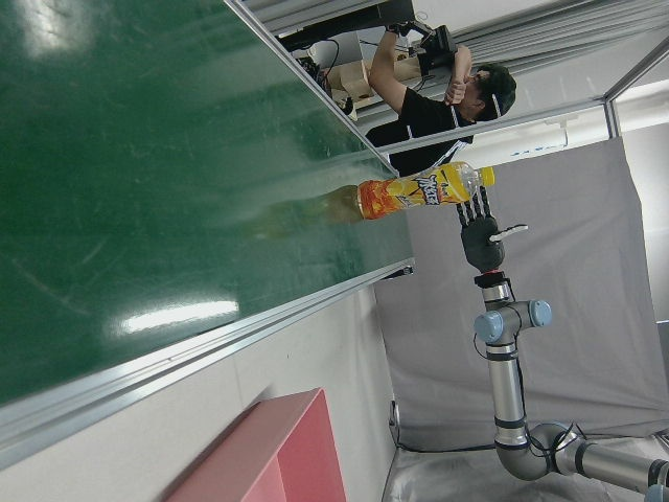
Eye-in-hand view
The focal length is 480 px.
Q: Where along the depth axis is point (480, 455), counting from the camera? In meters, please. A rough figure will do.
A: 1.60m.
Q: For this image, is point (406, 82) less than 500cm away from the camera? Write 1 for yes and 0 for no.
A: 1
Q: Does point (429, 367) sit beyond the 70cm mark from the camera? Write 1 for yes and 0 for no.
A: 1
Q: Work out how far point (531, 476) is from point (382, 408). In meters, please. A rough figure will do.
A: 0.49m.
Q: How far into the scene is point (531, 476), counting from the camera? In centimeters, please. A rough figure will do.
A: 125cm.
